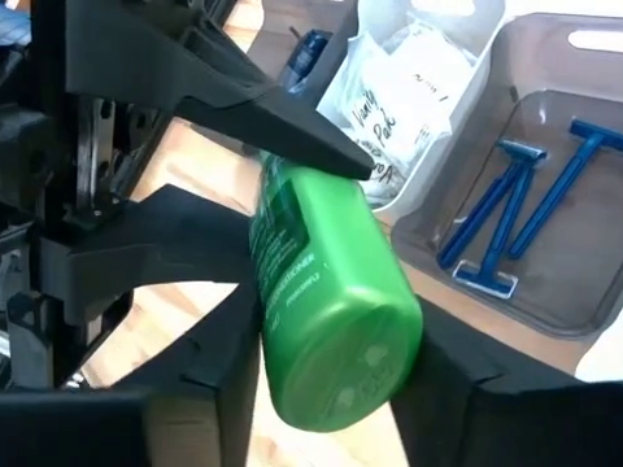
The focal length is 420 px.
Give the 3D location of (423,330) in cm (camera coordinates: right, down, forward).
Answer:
(2.0, 1.8, 7.8)

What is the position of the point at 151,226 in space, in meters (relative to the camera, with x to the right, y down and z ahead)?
(-0.051, -0.002, 0.132)

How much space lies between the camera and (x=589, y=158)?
0.33 m

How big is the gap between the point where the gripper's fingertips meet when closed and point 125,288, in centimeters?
6.4

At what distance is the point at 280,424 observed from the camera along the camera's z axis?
0.40 m

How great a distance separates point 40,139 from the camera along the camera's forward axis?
10.4 centimetres

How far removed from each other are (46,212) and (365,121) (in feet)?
0.95

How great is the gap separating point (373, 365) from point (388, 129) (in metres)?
0.29

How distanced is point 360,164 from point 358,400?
0.06 meters

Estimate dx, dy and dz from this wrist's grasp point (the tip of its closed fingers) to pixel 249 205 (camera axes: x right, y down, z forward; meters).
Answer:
(-0.077, -0.051, 0.384)

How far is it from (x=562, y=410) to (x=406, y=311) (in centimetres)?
3.2

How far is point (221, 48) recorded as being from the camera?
12.1 cm

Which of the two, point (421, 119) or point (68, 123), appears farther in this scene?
point (421, 119)

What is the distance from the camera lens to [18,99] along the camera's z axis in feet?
0.34

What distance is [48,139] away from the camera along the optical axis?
0.11m

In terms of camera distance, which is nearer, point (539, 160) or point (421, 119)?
point (421, 119)

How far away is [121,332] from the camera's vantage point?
1.799ft

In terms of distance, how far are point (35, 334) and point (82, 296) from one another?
2.4 cm

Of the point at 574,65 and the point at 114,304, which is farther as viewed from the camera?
the point at 574,65

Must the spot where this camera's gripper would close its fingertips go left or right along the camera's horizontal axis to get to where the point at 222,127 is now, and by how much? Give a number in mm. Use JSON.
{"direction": "left", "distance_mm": 26}

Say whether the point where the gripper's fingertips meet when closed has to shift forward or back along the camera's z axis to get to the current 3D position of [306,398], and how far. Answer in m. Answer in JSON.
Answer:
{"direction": "back", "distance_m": 0.028}

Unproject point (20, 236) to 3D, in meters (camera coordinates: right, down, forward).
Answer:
(-0.083, 0.001, 0.115)

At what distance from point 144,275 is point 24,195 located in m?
0.04

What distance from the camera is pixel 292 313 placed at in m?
0.08

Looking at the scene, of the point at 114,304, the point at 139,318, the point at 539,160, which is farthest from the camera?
the point at 139,318

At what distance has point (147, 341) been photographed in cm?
52.0

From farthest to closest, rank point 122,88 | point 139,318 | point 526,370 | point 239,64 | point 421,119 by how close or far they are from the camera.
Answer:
1. point 139,318
2. point 421,119
3. point 239,64
4. point 122,88
5. point 526,370
